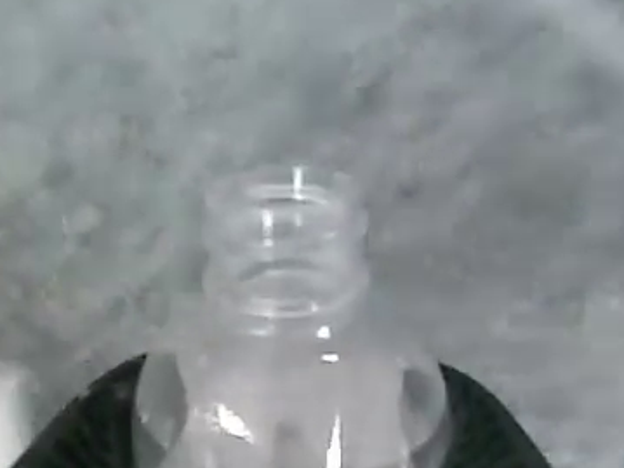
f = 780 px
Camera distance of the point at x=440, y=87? 13.3 centimeters.
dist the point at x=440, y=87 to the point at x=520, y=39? About 1.6 centimeters apart.
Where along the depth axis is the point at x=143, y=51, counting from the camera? 12.6 centimeters.
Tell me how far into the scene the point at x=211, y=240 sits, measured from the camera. It's 13.1 centimeters away.
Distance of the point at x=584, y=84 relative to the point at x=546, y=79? It comes to 0.7 centimeters.
